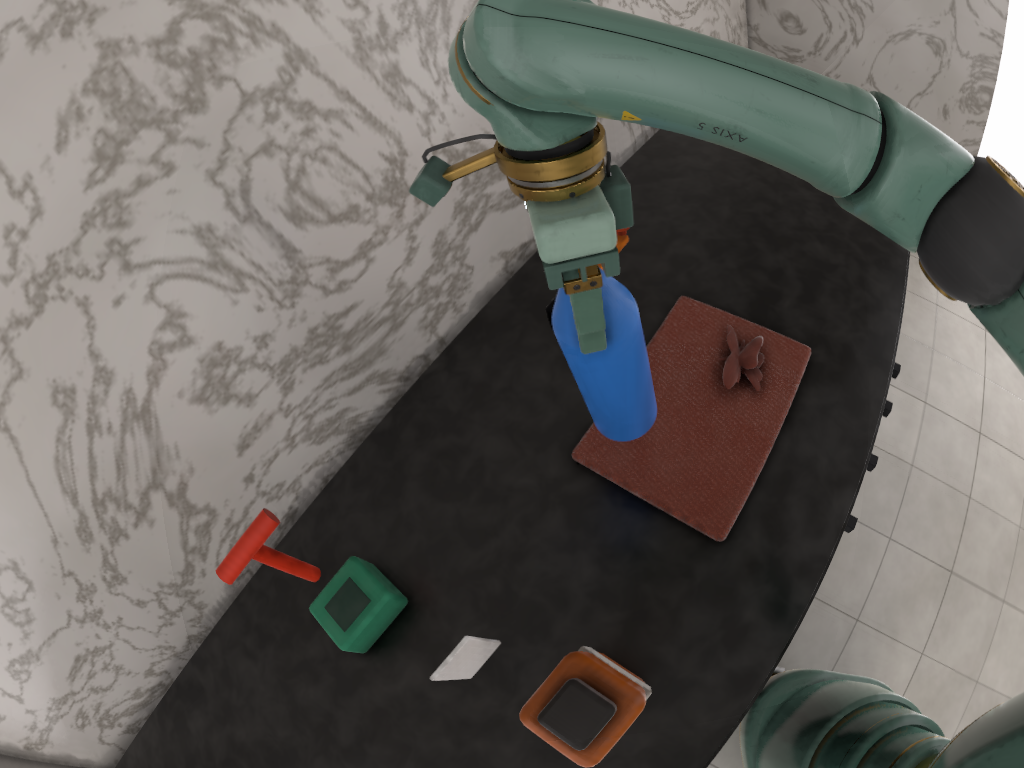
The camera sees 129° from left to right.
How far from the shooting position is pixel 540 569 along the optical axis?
55.3cm

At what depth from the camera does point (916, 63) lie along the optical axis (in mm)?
997

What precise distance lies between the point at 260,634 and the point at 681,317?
862 mm

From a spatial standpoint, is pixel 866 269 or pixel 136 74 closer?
pixel 136 74

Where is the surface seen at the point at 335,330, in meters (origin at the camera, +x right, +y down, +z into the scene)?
(-0.283, -0.086, 0.689)

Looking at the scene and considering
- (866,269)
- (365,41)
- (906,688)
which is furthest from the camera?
(906,688)

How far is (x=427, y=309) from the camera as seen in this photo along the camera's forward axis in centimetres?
82.7

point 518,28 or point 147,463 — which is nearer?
point 518,28

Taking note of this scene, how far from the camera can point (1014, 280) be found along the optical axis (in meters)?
0.13

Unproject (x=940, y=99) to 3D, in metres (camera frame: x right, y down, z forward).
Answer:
(1.810, -1.202, 1.025)

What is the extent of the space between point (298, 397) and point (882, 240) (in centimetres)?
114.1

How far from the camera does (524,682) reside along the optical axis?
47.4 centimetres

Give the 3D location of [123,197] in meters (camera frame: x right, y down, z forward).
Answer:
(-0.449, -0.215, 0.358)

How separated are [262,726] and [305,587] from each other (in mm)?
257

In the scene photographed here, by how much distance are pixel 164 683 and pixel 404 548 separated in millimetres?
686

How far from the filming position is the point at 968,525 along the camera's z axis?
0.97m

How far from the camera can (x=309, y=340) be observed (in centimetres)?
65.8

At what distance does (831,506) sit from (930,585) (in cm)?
117.8

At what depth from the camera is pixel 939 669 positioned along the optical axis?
2.538 feet

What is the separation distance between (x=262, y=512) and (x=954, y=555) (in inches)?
75.25

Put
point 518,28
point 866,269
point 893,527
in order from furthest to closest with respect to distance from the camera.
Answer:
point 893,527
point 866,269
point 518,28

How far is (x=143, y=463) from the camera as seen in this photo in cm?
49.5

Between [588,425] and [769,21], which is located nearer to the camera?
[588,425]
